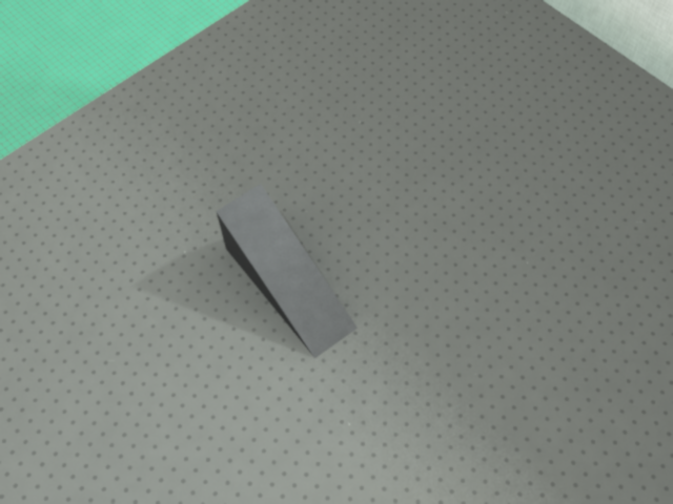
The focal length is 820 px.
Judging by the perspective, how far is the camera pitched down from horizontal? About 61°.
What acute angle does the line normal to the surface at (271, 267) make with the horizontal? About 64°.
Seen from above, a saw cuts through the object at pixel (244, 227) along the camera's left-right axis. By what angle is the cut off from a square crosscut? About 37°.
